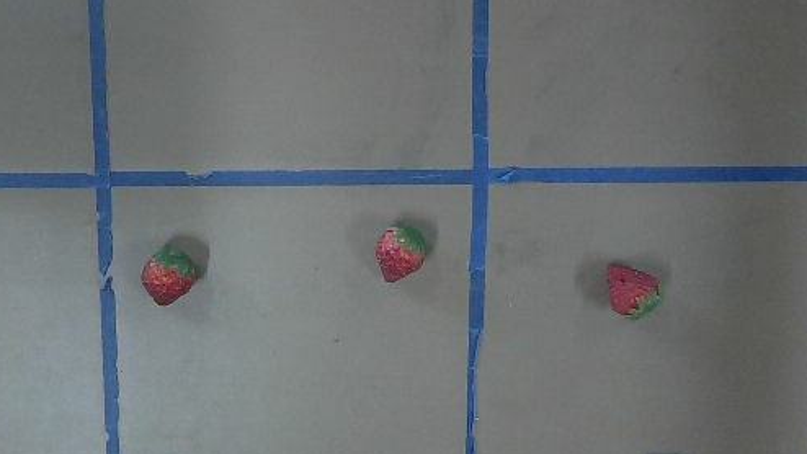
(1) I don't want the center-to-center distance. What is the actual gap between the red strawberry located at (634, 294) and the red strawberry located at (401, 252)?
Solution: 4.6 in
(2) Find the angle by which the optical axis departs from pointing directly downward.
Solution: 10 degrees
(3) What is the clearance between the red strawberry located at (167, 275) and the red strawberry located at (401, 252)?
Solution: 4.4 in
